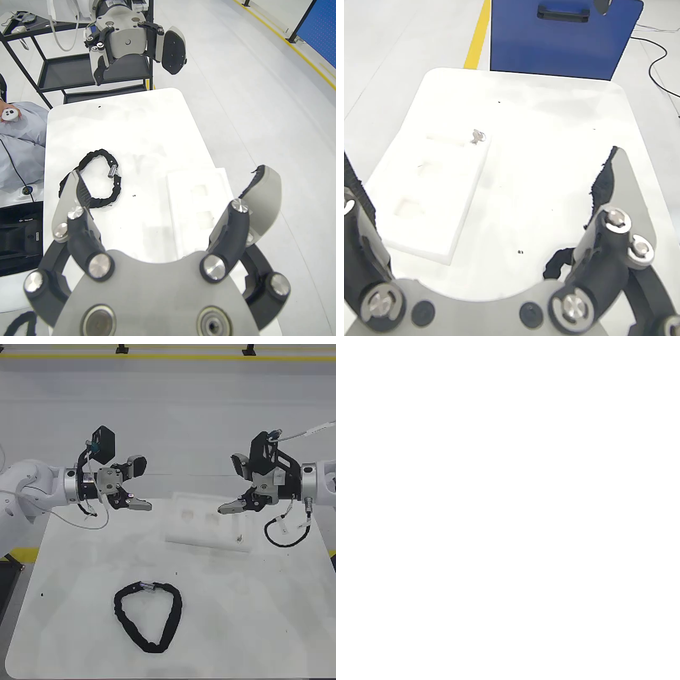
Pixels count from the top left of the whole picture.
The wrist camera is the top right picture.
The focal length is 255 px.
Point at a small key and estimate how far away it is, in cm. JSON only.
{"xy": [477, 138], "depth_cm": 57.4}
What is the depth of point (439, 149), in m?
0.555
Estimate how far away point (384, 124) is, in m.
1.485
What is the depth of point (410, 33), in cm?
216.1
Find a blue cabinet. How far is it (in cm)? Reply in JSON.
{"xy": [562, 26], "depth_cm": 72.8}
